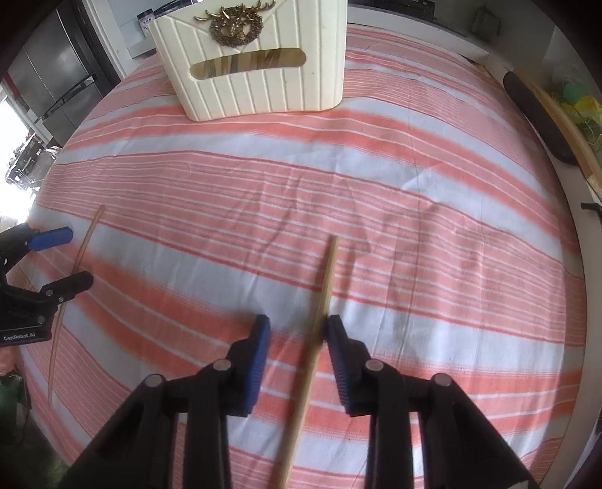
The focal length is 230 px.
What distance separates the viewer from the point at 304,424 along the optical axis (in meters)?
0.106

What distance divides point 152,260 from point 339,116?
191mm

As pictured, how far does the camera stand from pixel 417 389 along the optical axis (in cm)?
6.5

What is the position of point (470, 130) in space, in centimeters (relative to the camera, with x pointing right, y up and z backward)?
(18.8, 14.0, -16.7)

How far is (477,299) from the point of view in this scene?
0.119 m

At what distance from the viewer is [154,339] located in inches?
4.84

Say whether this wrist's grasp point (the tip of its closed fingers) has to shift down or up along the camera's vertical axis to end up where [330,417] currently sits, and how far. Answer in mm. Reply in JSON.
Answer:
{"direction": "down", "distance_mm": 51}

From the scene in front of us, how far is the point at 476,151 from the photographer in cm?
15.8

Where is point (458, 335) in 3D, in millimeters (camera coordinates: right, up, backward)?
(101, -47, -113)

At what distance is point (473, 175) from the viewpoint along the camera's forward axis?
0.149m

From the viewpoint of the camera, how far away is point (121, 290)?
0.443ft

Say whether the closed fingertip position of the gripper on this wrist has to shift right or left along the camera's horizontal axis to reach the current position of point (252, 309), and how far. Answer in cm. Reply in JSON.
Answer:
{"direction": "left", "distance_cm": 2.6}

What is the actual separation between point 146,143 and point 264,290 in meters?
0.210

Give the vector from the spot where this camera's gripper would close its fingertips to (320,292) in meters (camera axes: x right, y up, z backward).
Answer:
(0.012, 0.018, 0.000)

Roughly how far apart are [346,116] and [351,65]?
132 mm

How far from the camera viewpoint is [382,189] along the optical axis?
14.8 centimetres

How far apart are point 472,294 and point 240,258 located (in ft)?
0.504

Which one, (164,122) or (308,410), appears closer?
(308,410)

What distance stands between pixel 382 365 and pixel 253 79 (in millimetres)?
212

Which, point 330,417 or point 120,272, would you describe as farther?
point 120,272

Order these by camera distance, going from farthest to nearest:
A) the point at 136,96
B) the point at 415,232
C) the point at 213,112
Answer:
the point at 136,96 → the point at 213,112 → the point at 415,232

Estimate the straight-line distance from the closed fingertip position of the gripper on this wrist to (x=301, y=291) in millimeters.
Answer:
19

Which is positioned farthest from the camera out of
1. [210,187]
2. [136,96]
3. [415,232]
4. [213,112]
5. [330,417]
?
[136,96]

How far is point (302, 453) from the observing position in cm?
9.9

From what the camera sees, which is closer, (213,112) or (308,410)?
(308,410)

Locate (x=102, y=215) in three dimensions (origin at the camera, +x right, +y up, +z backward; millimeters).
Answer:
(-188, 43, -161)

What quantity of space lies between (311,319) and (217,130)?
18.0 cm
